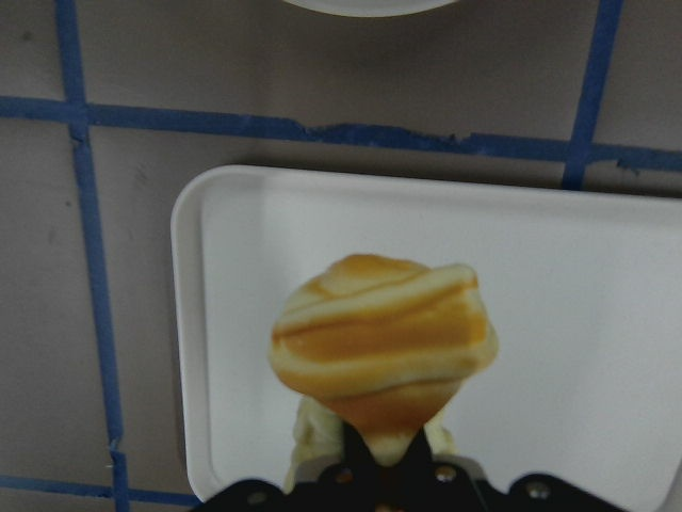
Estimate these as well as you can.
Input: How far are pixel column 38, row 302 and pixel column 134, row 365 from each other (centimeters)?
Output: 6.2
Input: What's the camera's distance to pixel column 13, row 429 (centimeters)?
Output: 30.5
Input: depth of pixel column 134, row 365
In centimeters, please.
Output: 28.3
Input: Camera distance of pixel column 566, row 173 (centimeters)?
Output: 23.2
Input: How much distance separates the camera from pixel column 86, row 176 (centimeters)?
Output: 24.4
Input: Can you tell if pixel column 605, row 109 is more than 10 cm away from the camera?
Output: yes
